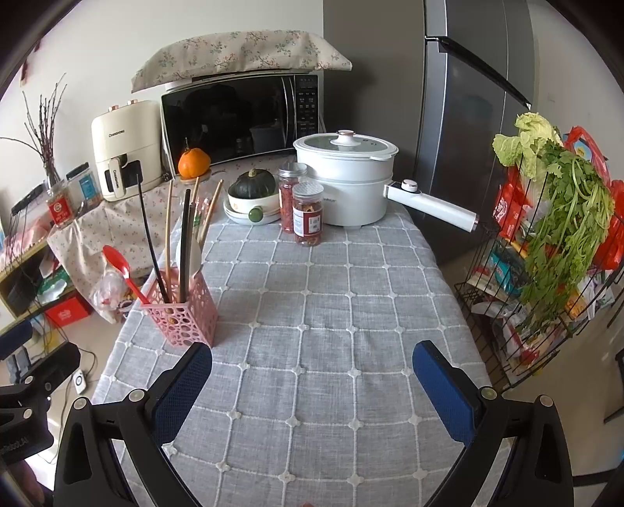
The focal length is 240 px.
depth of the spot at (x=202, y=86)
~0.417 m

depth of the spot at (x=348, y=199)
~0.467 m

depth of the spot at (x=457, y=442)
~0.195 m

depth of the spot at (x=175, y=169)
~0.529 m

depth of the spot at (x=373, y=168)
~0.424 m

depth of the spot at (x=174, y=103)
~0.412 m

